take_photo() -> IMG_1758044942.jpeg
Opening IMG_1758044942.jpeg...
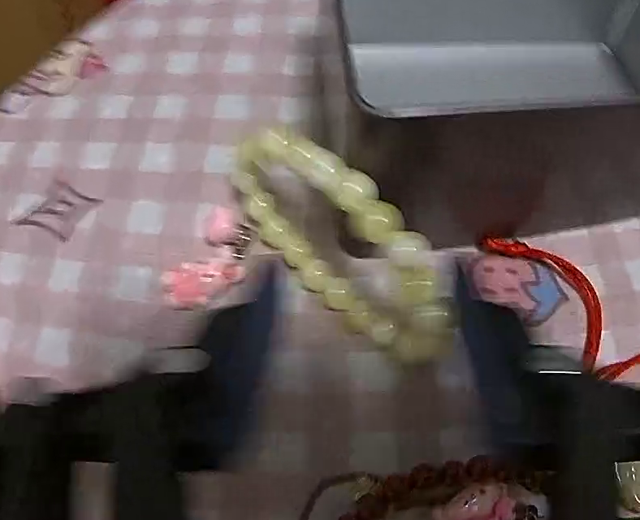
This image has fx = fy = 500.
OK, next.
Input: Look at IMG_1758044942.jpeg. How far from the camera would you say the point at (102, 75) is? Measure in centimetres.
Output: 18.9
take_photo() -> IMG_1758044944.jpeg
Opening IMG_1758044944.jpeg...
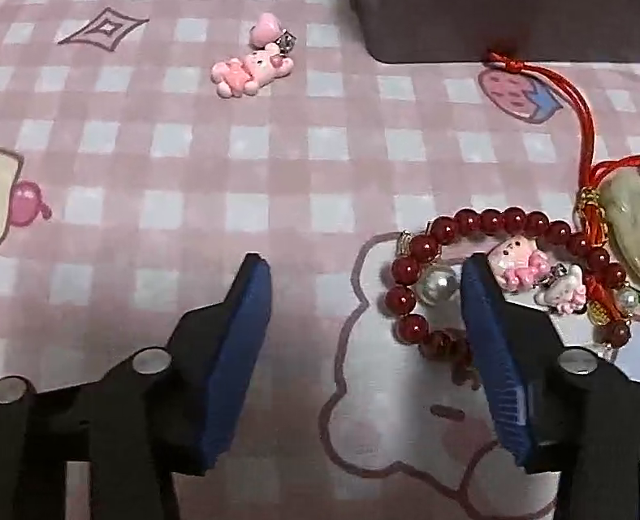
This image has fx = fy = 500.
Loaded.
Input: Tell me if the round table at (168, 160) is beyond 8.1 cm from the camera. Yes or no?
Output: Yes
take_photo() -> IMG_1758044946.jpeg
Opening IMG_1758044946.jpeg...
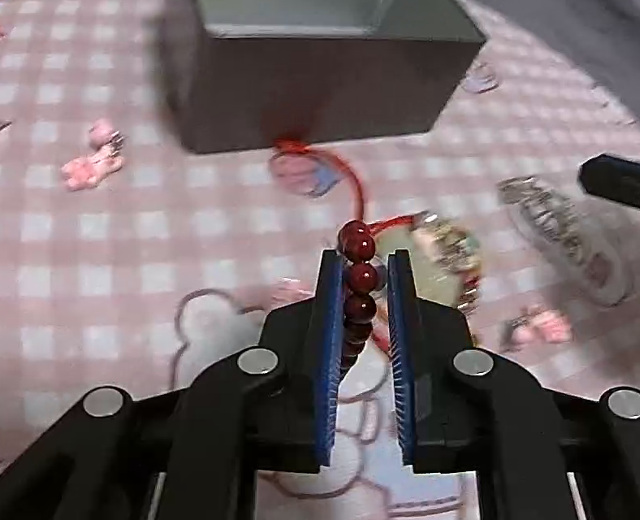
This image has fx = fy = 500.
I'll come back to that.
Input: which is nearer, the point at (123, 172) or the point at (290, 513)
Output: point at (290, 513)
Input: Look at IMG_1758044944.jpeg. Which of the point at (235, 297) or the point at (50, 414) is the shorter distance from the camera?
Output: point at (50, 414)
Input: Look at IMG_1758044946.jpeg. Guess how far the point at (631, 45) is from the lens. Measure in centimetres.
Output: 94.1
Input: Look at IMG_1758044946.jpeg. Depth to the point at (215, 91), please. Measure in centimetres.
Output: 18.8
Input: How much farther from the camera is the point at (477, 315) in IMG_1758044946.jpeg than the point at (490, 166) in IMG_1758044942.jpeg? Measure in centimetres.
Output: 10.3
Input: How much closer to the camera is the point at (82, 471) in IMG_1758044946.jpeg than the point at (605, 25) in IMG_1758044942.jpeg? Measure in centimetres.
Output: 12.7
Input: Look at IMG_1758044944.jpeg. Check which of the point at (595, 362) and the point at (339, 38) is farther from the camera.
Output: point at (339, 38)
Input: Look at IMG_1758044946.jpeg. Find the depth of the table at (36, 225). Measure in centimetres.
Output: 17.8
